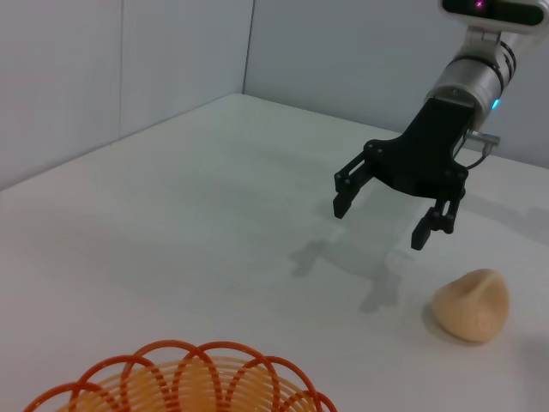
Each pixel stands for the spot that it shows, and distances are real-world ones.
The point at column 419, row 287 from the point at column 70, row 30, distance?
420 mm
The point at column 195, row 104 from the point at column 61, row 281, distance?
474 mm
The point at column 268, row 311 from the point at column 200, row 318, distance?
55 mm
the depth at the point at column 419, row 287?
481 mm
Need to know the nearer one: the point at column 200, row 318 or the point at column 195, row 104.
The point at column 200, row 318
Need depth of the point at column 70, row 30 from the camera.
524 mm
How far does the camera sit from the point at column 468, row 120?
428 mm
Can you tell how far the point at column 268, row 311 is from the camera?
410 mm
